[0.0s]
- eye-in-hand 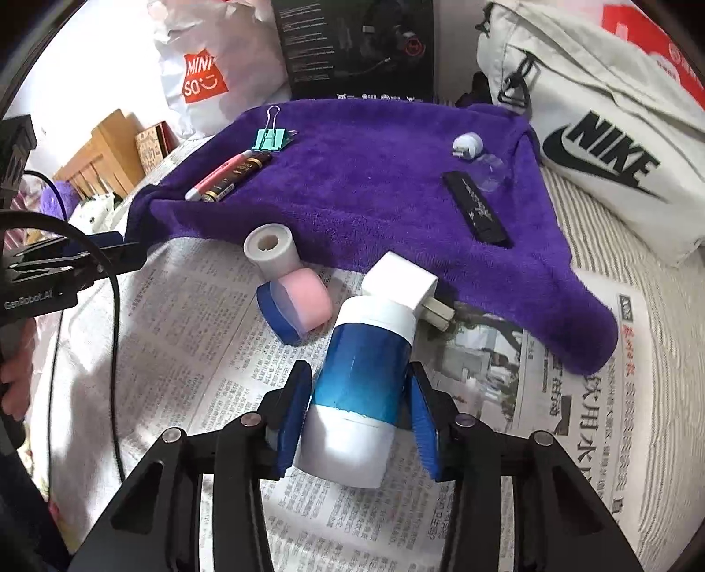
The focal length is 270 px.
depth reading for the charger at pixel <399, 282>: 0.123 m
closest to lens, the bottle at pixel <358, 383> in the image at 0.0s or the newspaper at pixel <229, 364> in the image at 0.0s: the bottle
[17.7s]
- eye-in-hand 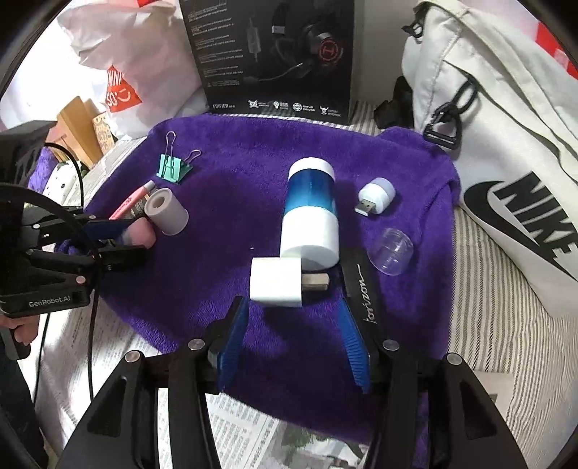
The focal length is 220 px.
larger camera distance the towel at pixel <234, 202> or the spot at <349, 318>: the towel at pixel <234, 202>
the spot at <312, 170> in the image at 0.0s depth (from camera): 0.220 m
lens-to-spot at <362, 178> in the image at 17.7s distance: 0.179 m
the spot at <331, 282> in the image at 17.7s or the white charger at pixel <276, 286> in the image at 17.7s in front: the white charger at pixel <276, 286> in the image at 17.7s
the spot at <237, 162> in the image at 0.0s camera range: 0.234 m
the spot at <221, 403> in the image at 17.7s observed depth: 0.111 m
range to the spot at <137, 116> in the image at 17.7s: 0.228 m
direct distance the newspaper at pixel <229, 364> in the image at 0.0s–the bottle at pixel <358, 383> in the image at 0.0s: 0.085 m
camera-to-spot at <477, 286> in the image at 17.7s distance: 0.134 m
